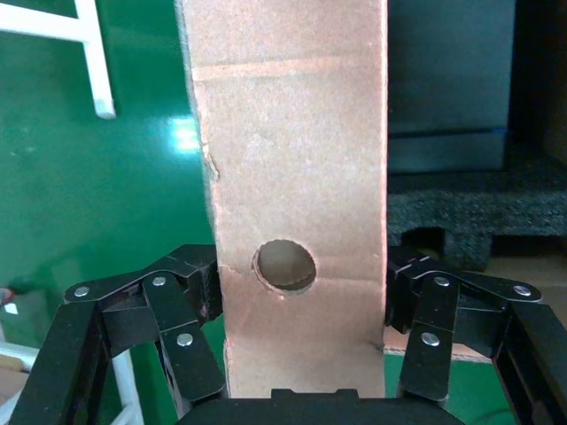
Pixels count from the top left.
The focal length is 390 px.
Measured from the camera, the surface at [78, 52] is 122 cm away.
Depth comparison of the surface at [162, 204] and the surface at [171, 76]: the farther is the surface at [162, 204].
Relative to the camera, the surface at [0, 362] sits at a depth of 113 cm.
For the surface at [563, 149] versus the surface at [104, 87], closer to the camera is the surface at [563, 149].
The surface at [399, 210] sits 40 cm from the camera.
